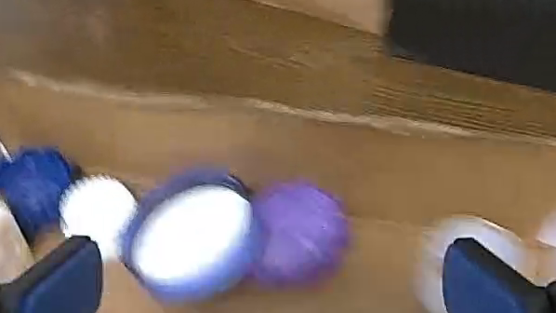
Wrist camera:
For someone facing the lens head-on, which arm, left or right, could reach the dark blue cap at (28, 173) without crossing their body?
[A] right
[B] left
A
From the camera's viewpoint, on which side of the purple cap at (302, 231) is the white cap at (98, 210) located: right or left?
[A] left
[B] right
A
Would the centre of the photo get closer to the white cap at (98, 210) if the white cap at (98, 210) were nudged slightly rightward?
[A] yes
[B] no
A
If the purple cap at (302, 231) and the dark blue cap at (28, 173) were swept rightward together in the camera's view, which of the dark blue cap at (28, 173) or the purple cap at (302, 231) would be at the back, liable to be bumped from behind?
[A] the dark blue cap
[B] the purple cap
A
